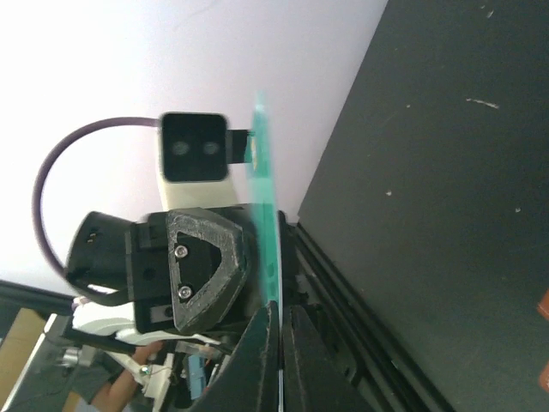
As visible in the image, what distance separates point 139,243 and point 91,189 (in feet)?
1.570

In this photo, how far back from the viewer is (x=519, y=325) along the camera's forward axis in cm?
21.1

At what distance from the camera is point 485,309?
9.25 inches

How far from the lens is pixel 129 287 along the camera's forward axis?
19.4cm

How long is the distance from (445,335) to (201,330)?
197mm

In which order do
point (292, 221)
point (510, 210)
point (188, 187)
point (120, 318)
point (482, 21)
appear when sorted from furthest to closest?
point (292, 221)
point (120, 318)
point (482, 21)
point (510, 210)
point (188, 187)

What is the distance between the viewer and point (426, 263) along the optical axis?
0.984ft

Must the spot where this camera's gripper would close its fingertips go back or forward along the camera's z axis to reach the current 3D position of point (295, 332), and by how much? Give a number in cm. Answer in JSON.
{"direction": "back", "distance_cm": 1.9}

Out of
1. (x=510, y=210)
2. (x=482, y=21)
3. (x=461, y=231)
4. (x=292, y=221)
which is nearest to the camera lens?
(x=510, y=210)

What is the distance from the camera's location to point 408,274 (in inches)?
12.52

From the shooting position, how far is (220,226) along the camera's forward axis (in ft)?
0.459

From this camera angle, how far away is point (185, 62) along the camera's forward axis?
1.888ft

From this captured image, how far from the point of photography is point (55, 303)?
64.7 centimetres

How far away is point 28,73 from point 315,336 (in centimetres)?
61.9

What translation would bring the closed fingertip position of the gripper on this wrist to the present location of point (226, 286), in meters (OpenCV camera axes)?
(-0.020, -0.002, 0.038)

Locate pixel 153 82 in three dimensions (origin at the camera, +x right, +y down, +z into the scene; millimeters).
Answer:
(-201, -213, 572)

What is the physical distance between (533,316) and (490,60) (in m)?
0.229

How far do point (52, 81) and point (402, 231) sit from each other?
1.814ft

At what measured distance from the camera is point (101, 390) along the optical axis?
1221mm

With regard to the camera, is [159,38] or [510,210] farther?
[159,38]

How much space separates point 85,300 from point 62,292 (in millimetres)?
288

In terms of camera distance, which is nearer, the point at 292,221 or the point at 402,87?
the point at 402,87

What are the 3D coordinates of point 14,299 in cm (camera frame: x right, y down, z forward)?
(-48.5, 17.5, 62.7)

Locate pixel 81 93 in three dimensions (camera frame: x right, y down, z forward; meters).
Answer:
(-0.307, -0.183, 0.538)

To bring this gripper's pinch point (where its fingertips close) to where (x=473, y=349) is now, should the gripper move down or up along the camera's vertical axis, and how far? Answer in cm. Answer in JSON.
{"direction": "down", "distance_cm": 6.8}

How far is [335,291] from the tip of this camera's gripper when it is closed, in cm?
35.2
